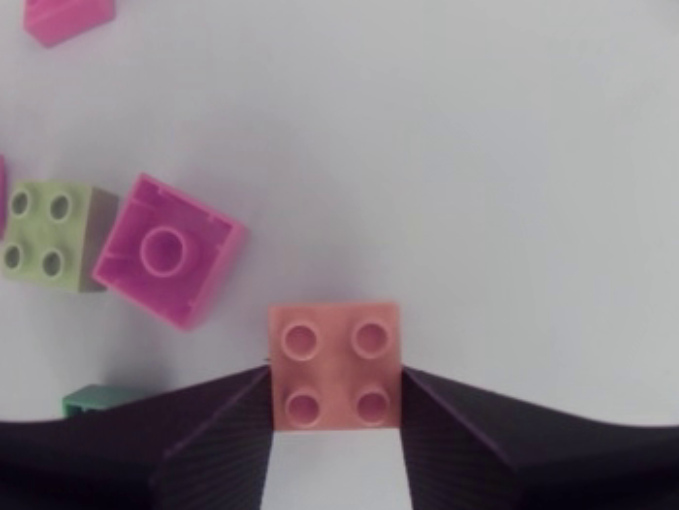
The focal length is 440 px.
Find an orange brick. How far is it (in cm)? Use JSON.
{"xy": [336, 365], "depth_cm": 9.9}
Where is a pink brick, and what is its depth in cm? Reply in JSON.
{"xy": [169, 251], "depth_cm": 11.3}
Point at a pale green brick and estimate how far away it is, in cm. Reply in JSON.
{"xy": [59, 235], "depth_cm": 10.8}
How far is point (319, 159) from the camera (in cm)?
13.2
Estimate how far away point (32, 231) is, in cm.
10.6
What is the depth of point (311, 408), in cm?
9.8
